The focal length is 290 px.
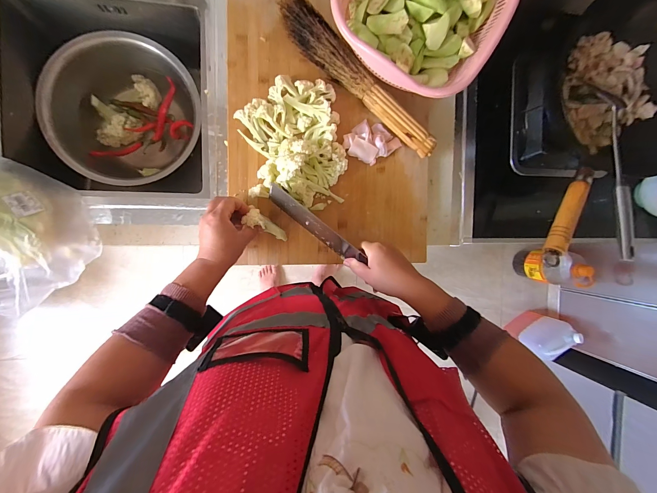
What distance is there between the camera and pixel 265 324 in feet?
1.16

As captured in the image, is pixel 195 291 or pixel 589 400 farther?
pixel 589 400

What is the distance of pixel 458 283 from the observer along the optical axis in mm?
1411

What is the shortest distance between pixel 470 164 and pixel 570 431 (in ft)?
1.55

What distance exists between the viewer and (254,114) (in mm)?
498

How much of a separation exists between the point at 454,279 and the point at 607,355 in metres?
0.71

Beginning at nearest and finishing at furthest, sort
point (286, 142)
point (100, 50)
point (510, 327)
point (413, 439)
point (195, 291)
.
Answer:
point (413, 439) → point (195, 291) → point (286, 142) → point (100, 50) → point (510, 327)

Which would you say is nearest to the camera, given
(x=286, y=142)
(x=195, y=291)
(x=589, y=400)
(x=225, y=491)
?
(x=225, y=491)

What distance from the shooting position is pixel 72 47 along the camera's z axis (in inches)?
20.80

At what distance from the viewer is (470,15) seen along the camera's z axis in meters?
0.46

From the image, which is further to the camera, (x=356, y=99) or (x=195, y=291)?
(x=356, y=99)

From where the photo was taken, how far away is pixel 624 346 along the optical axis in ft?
3.97

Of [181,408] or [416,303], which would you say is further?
[416,303]

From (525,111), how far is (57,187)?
0.88 meters

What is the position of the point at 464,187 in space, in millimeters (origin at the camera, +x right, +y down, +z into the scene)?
(287, -123, 601)

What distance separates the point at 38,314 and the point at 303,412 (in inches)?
64.09

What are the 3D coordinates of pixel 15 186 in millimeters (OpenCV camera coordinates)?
(-462, -89, 422)

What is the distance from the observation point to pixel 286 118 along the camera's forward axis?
516 millimetres

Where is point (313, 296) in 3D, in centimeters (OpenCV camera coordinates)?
(-2.6, 8.3, 48.1)

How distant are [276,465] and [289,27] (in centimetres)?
60.4

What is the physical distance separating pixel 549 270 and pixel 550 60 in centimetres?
106.2

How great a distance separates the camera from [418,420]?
9.09 inches

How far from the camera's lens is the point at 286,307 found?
421mm
